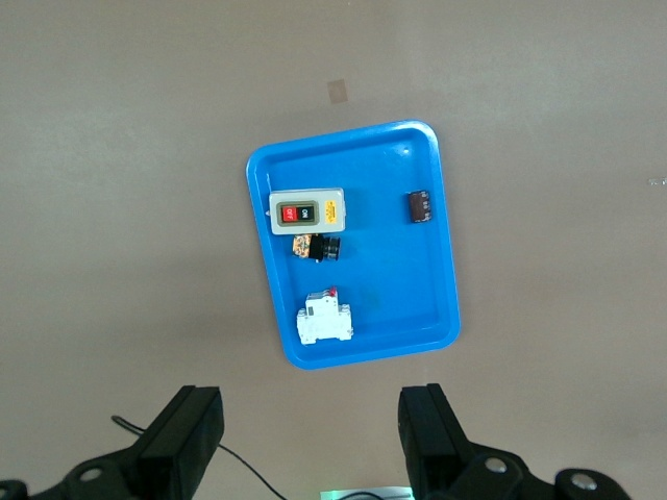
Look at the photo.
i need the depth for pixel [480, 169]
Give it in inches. 22.6 inches.
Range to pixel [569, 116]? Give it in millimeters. 558 millimeters.
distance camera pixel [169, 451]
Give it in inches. 5.5 inches.
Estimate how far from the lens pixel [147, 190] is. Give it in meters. 0.586 meters.
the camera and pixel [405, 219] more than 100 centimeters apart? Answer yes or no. No.
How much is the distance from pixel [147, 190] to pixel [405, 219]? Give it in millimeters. 379 millimeters.
